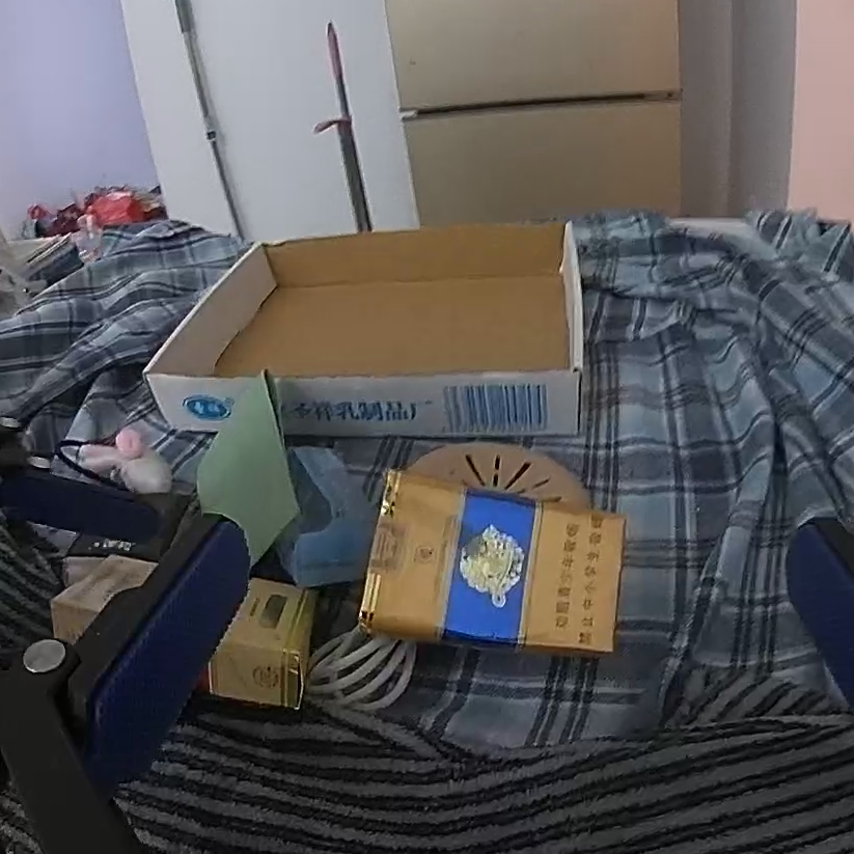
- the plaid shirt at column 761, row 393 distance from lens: 12.2 inches.
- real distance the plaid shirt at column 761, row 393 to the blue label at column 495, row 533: 6.7 inches.
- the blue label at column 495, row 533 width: 1.0 inches.
